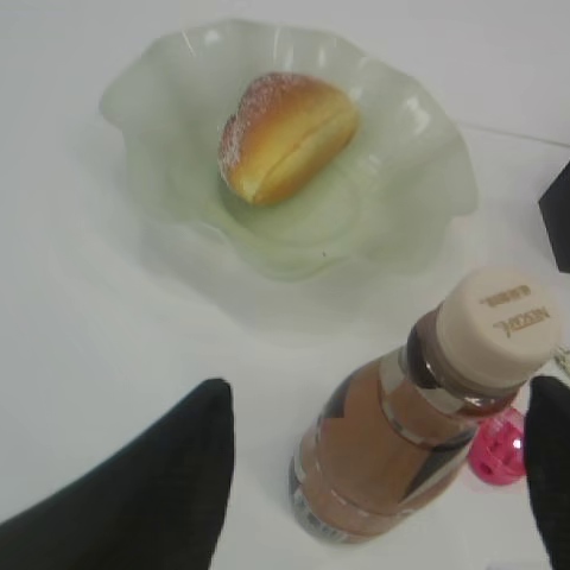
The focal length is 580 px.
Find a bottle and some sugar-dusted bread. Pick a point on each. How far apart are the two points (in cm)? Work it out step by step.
Bottle: pixel (386, 445), depth ~ 19.2 cm
Sugar-dusted bread: pixel (293, 121), depth ~ 33.5 cm
Offset in the image plane ~ 15.0 cm
Depth offset = 33.5 - 19.2 = 14.3 cm
Straight-line distance = sqrt(offset in the image plane**2 + depth offset**2) = sqrt(15.0**2 + 14.3**2) = 20.7 cm
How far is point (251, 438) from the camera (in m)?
0.282
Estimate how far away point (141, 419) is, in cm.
27.2
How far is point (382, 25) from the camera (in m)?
0.541
